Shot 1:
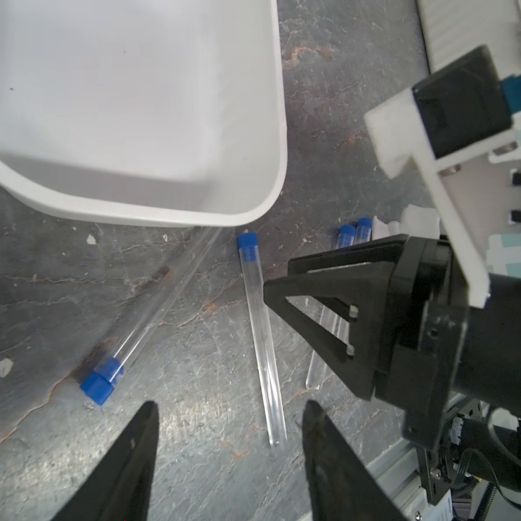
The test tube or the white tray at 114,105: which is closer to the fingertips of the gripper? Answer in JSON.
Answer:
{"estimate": "test tube"}
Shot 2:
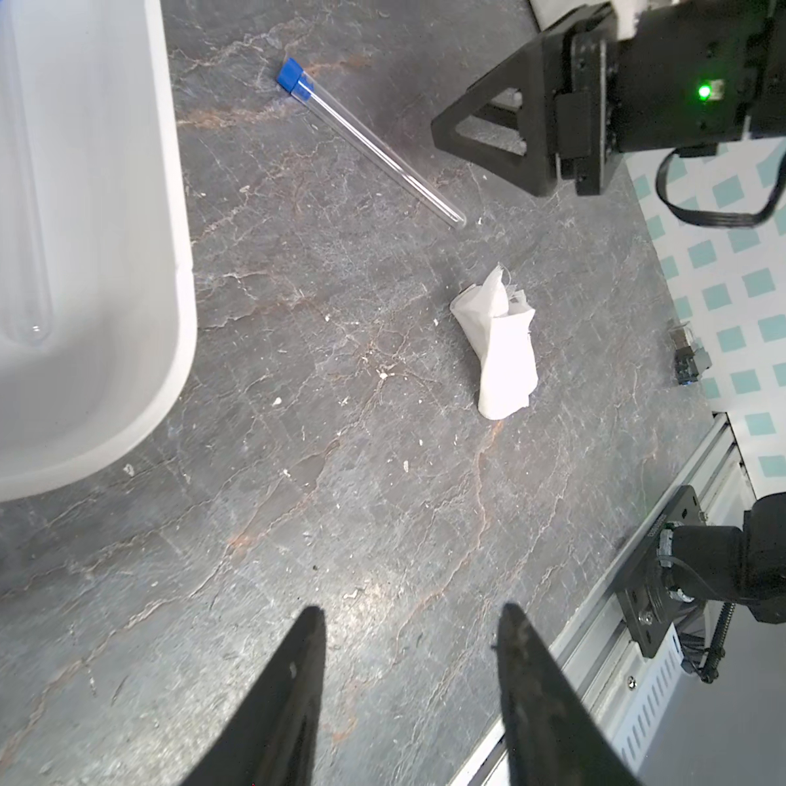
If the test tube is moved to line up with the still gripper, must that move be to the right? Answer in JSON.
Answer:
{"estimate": true}
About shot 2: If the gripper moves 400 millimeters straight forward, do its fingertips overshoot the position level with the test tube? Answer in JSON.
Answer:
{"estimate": true}
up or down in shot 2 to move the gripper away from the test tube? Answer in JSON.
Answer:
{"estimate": "down"}
